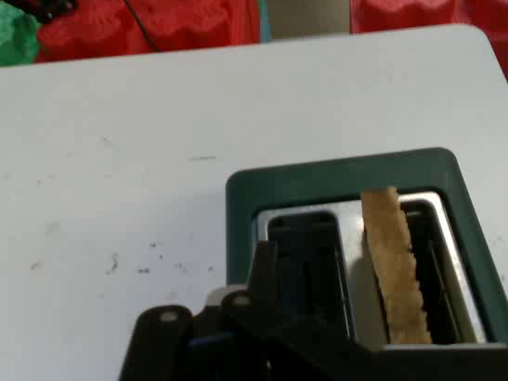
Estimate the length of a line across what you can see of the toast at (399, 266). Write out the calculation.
Actual size ≈ 1.6 cm
Opposite edges: (374, 272), (416, 263)
Size in pixels = √((416 − 374)² + (272 − 263)²) = 43 px
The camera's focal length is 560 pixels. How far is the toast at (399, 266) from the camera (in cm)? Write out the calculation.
Distance from the camera = focal length × actual size ÷ size in pixels = 560 × 1.6 ÷ 43 = 20.8 cm
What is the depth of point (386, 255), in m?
0.209
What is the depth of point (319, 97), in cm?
59.3
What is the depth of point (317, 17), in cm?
182.0
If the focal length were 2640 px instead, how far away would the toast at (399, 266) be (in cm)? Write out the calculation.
Distance from the camera = focal length × actual size ÷ size in pixels = 2640 × 1.6 ÷ 43 = 98.2 cm
